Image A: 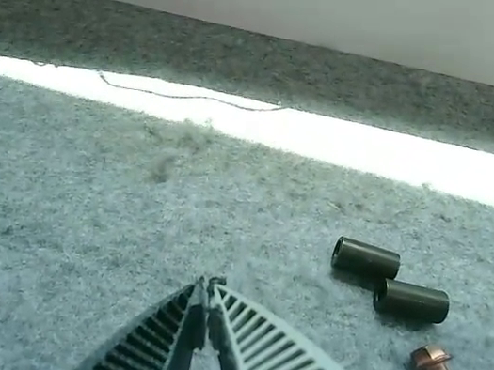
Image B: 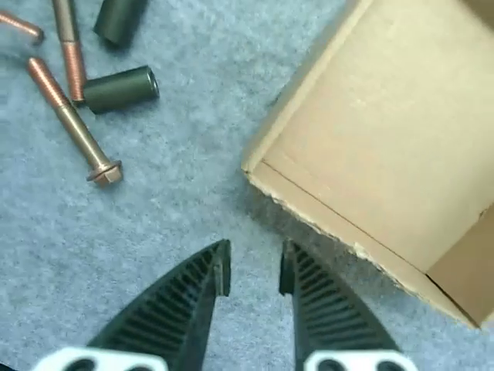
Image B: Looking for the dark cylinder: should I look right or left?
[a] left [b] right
a
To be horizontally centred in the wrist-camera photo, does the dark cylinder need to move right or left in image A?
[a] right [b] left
b
